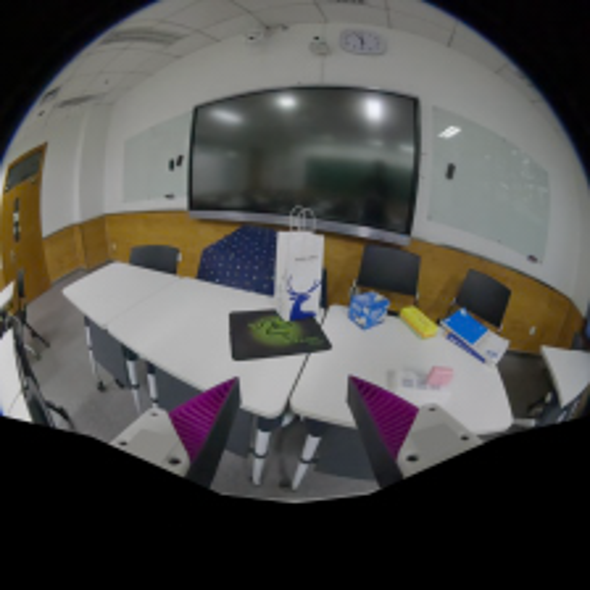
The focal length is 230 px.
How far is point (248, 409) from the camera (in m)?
0.476
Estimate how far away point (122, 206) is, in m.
2.303
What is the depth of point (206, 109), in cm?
141.1
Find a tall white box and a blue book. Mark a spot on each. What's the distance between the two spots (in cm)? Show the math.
Tall white box: at (298, 272), depth ≈ 72.1 cm
Blue book: at (475, 333), depth ≈ 71.1 cm
Offset in the image plane ≈ 75.7 cm
Depth offset = 72.1 − 71.1 = 1.0 cm
Distance = √(offset in the image plane² + depth offset²) = √(75.7² + 1.0²) = 75.7 cm
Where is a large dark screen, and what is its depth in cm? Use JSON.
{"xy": [304, 159], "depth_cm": 145.9}
